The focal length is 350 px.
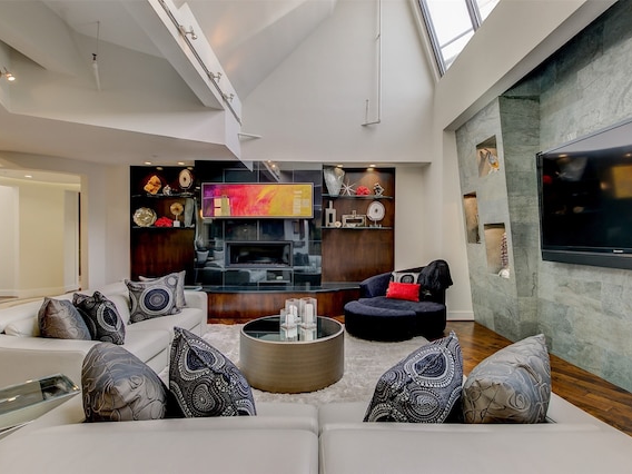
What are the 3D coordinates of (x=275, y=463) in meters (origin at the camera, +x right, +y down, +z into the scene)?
(-0.11, 0.60, 0.92)

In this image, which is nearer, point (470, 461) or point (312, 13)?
point (470, 461)

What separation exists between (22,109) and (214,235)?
2.96m

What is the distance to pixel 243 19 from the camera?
3.94 metres

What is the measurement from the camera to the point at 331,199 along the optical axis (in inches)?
243

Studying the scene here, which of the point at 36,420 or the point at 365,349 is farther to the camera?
the point at 365,349

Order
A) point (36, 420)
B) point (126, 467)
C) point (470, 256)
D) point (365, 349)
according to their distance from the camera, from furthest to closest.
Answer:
1. point (470, 256)
2. point (365, 349)
3. point (36, 420)
4. point (126, 467)

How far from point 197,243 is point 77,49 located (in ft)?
10.1

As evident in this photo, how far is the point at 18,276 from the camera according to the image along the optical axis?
6.76 m

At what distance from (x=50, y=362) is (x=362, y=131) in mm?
4926

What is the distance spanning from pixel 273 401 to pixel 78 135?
3827mm

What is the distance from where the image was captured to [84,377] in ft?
3.91

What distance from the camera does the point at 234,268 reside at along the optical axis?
5.82 meters

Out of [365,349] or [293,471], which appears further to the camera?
[365,349]

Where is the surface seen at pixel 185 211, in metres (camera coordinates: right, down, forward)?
(-2.38, -0.46, 6.30)

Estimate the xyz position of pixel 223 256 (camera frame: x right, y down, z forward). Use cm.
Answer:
(-156, 32, 579)

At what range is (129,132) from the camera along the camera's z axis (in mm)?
3923

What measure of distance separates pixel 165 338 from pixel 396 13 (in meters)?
5.63

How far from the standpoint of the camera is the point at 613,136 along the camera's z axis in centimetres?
265

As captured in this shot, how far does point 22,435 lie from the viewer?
3.46 ft

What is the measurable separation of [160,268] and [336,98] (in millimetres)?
4324

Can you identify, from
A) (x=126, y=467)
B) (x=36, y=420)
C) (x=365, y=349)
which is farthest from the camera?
(x=365, y=349)

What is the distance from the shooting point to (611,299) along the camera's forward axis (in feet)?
9.39
